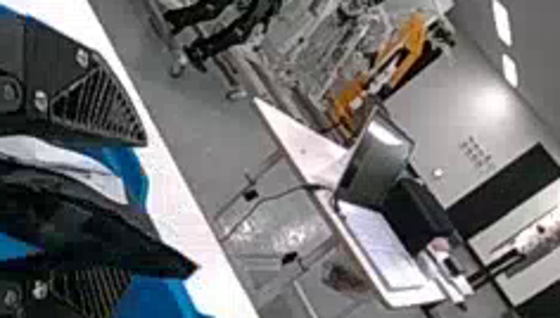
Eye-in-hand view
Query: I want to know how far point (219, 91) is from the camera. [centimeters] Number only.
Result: 367.8
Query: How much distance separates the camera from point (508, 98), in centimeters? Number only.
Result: 717.6
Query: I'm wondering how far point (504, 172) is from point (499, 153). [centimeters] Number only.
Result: 28.7
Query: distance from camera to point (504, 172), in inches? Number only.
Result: 284.5
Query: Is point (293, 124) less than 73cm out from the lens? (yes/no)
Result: no
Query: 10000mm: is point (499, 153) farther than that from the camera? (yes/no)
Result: no
